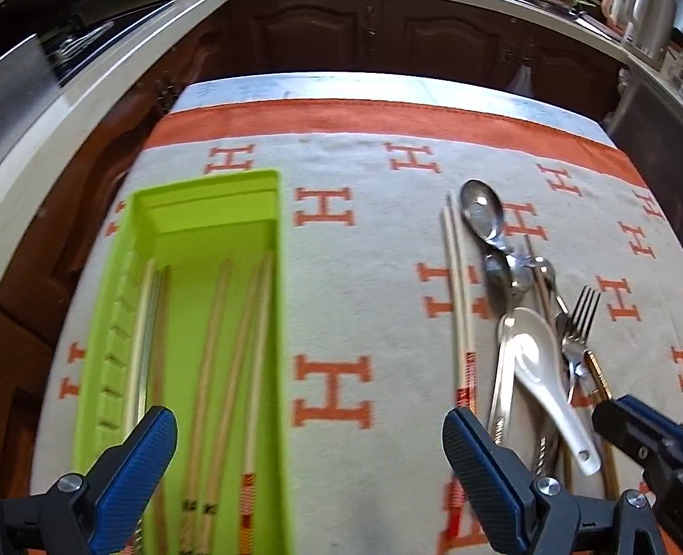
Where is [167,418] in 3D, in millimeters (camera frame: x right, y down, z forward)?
(-55, 45, 97)

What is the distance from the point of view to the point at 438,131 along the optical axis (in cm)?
36.0

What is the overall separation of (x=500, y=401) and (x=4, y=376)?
38.1cm

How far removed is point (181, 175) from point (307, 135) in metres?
0.13

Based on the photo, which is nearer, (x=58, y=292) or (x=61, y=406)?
(x=61, y=406)

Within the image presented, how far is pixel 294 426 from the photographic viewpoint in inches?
7.49

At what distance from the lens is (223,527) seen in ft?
0.50

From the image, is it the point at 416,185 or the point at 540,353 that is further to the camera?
the point at 416,185

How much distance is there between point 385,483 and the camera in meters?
0.17

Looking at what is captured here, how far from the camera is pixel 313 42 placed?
0.74m

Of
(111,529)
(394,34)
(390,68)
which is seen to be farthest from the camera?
(390,68)

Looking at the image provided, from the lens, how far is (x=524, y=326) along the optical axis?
0.22 meters

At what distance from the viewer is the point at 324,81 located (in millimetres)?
429

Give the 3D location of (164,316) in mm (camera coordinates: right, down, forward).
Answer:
(-123, 25, 224)

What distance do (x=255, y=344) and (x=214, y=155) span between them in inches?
8.47

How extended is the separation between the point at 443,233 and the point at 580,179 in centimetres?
23.2

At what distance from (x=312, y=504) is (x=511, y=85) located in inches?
41.08

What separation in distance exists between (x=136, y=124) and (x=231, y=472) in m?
0.44

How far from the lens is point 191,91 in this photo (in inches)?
16.83

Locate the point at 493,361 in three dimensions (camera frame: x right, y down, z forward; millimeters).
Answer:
(103, 54, 217)

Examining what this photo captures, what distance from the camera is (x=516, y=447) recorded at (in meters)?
0.18

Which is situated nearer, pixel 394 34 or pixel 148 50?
pixel 148 50

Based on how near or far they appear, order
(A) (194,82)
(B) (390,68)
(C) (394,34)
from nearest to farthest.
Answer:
(A) (194,82) → (C) (394,34) → (B) (390,68)
